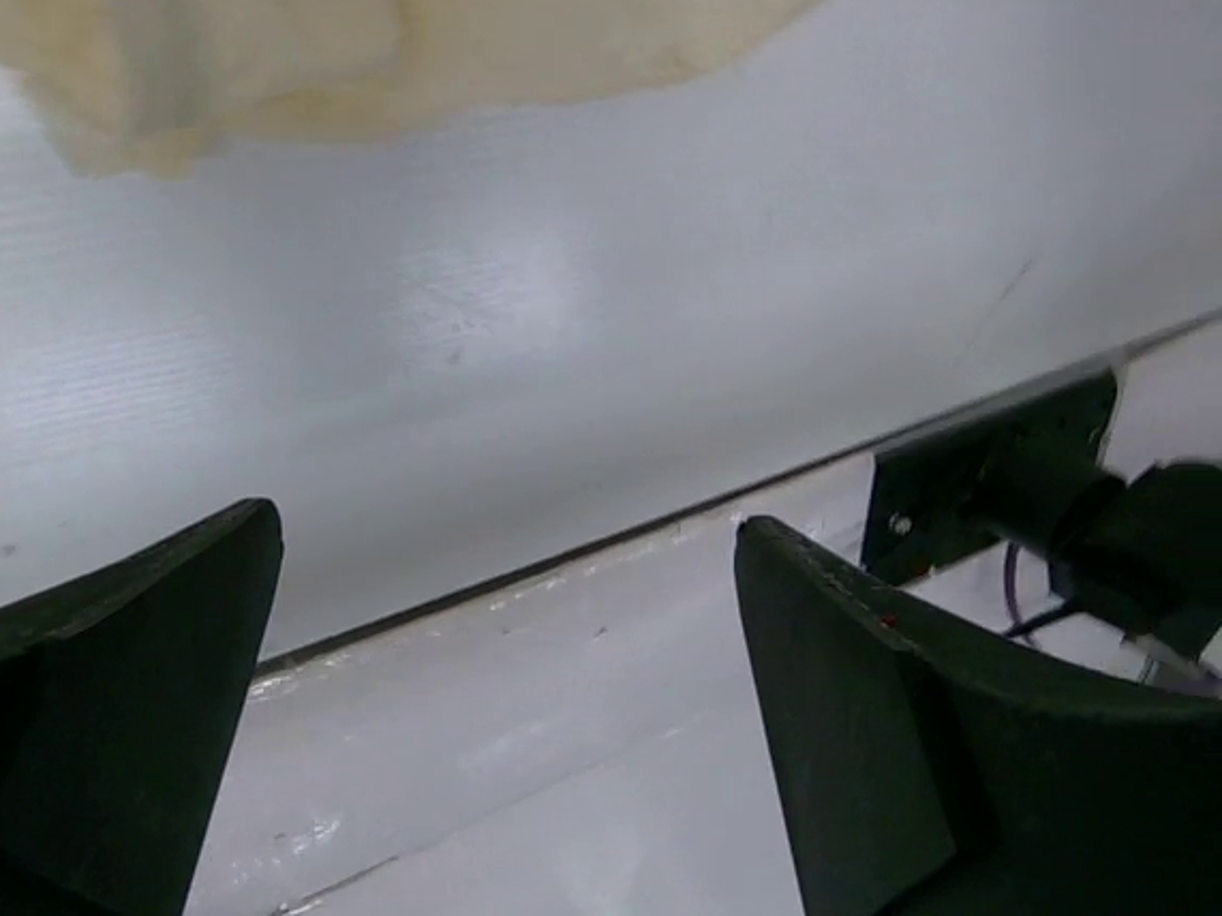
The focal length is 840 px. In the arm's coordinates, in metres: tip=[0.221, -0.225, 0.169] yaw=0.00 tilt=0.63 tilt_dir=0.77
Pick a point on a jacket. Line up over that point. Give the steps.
Jacket: at (407, 5)
Spot straight below the gripper: (297, 287)
Error right in the picture ≈ 0.042 m
Error up in the picture ≈ 0.083 m
Picture right, in the arm's axes = (cos(yaw), sin(yaw)) = (cos(0.00), sin(0.00)) = (1.000, 0.000)
Picture up, in the arm's axes = (-sin(yaw), cos(yaw)) = (0.000, 1.000)
Move = error right × picture right + error up × picture up = 0.042 × (1.000, 0.000) + 0.083 × (0.000, 1.000) = (0.042, 0.083) m
New position = tip + move = (0.221, -0.225) + (0.042, 0.083) = (0.263, -0.142) m
Distance to move = √(0.042² + 0.083²) = 0.093 m
Lined up to begin with (within 0.02 m)? 0.093 ≥ 0.02, so no
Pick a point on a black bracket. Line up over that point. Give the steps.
Black bracket: at (987, 478)
Spot straight below the gripper: (297, 287)
Error right in the picture ≈ 0.373 m
Error up in the picture ≈ -0.159 m
Picture right, in the arm's axes = (cos(yaw), sin(yaw)) = (cos(0.00), sin(0.00)) = (1.000, 0.000)
Picture up, in the arm's axes = (-sin(yaw), cos(yaw)) = (0.000, 1.000)
Move = error right × picture right + error up × picture up = 0.373 × (1.000, 0.000) + (-0.159) × (0.000, 1.000) = (0.373, -0.159) m
New position = tip + move = (0.221, -0.225) + (0.373, -0.159) = (0.594, -0.384) m
Distance to move = √(0.373² + (-0.159)²) = 0.405 m
Lined up to begin with (within 0.02 m)? 0.405 ≥ 0.02, so no
